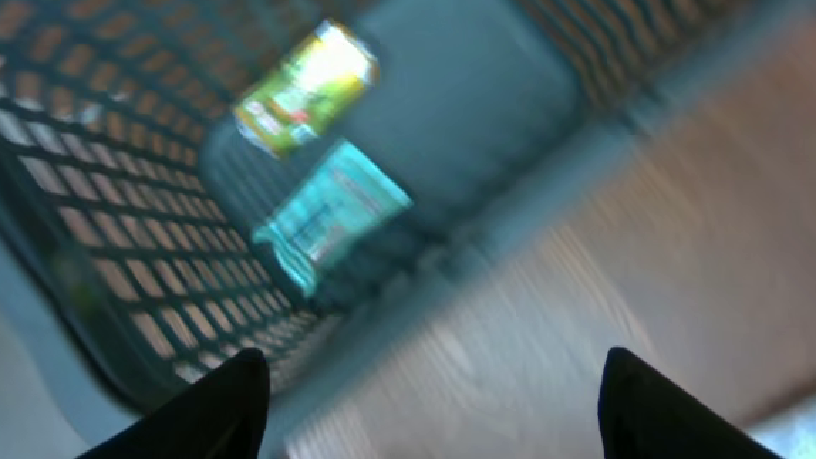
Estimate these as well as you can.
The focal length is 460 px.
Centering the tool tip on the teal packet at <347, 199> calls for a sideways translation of 76 millimetres left.
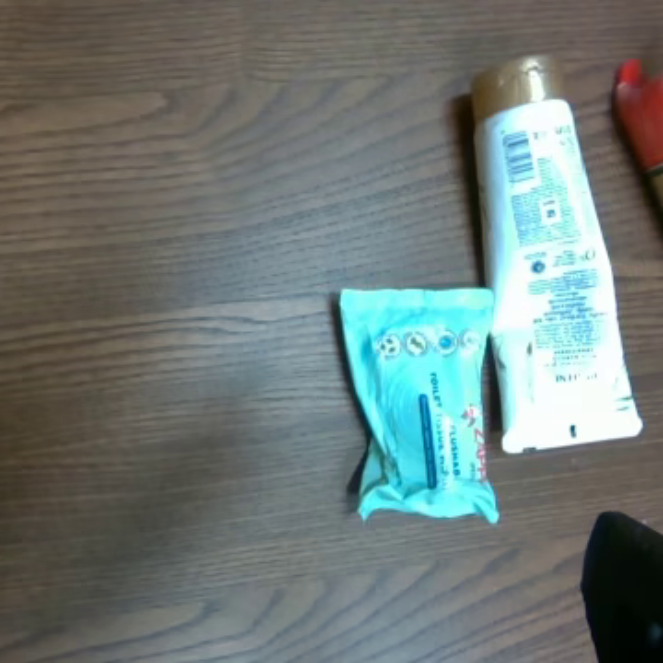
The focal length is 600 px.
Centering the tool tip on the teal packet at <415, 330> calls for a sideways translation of 83 millimetres right.
